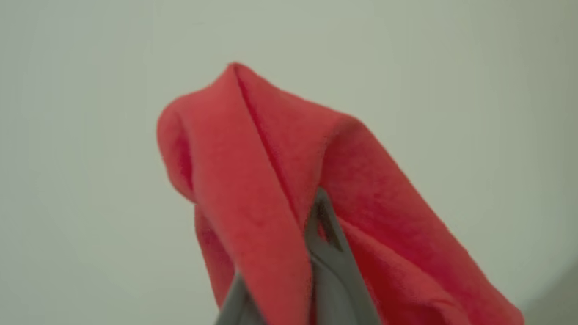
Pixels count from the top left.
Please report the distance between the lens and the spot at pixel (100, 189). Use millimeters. 318 mm
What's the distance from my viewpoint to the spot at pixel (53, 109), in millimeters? 322 mm
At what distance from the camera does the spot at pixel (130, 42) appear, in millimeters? 367 mm
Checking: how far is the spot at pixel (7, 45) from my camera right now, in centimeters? 32 cm
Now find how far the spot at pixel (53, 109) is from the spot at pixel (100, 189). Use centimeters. 8 cm
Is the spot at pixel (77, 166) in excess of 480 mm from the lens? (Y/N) N
